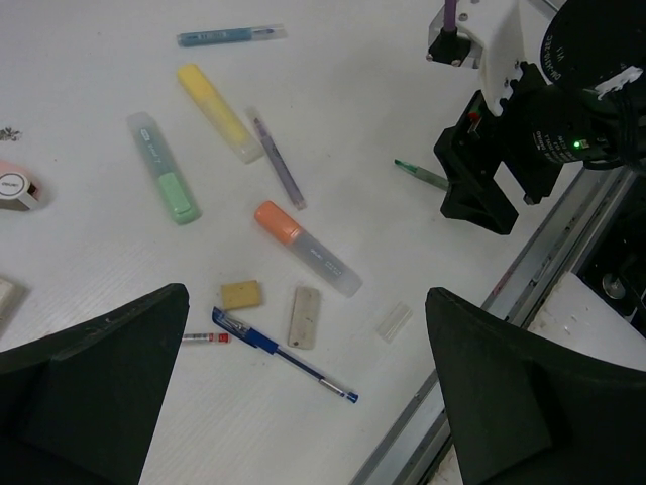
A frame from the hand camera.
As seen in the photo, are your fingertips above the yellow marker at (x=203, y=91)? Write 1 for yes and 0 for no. 0.
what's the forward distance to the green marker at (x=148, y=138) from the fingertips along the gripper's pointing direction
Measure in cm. Close to 23.2 cm.
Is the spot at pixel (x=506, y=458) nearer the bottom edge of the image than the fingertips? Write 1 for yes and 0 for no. 1.
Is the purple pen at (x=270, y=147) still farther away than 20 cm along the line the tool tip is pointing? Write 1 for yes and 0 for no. 1
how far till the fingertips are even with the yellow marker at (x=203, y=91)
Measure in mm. Still 287 mm.
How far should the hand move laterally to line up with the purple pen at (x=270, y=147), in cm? Maybe 4.5 cm left.
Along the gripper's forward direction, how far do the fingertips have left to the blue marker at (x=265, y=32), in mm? It's 388 mm.
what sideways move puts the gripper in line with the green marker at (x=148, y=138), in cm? 15.6 cm left or so.
